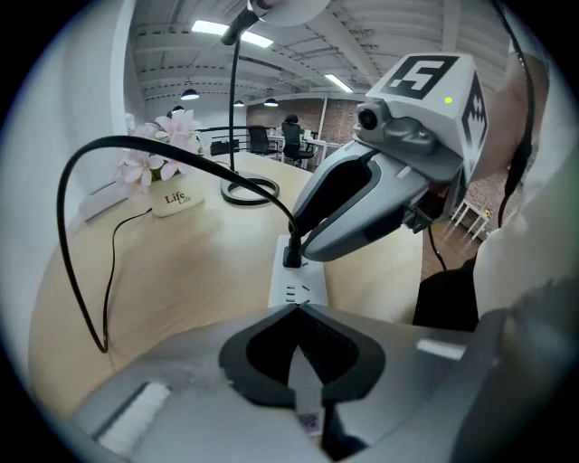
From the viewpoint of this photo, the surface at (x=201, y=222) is 224 mm away.
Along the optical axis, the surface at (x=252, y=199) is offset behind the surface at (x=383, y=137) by 208 mm.
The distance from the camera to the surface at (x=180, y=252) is 167 mm.
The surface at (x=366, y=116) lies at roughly 82 mm from the camera.
